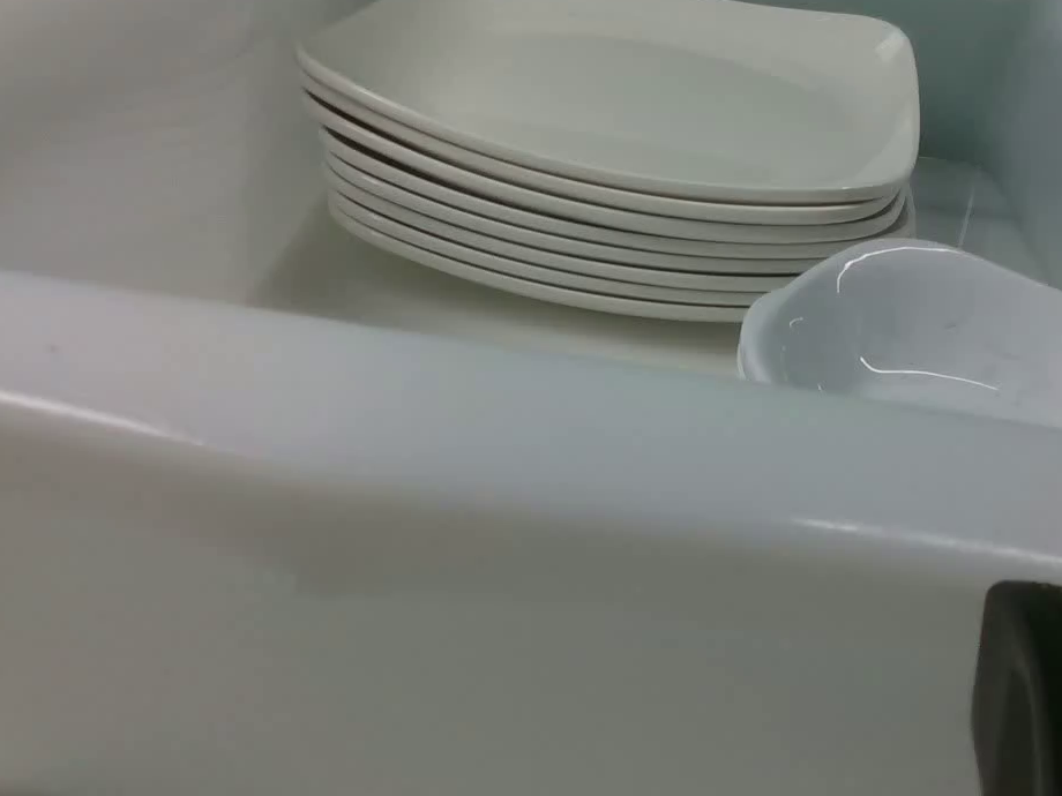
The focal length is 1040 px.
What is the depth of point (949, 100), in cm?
58.5
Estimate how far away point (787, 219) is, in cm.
35.6
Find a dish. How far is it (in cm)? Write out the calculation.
Pixel: (663, 102)
Edge pixels: (332, 26), (916, 134)
Span in pixels = sqrt((916 - 332)**2 + (134 - 26)**2) = 594 px
True span ~ 23.0 cm
Distance from the camera = focal length * true span / span in pixels = 1040 * 23.0 / 594 = 40.3 cm
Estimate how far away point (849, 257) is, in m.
0.290
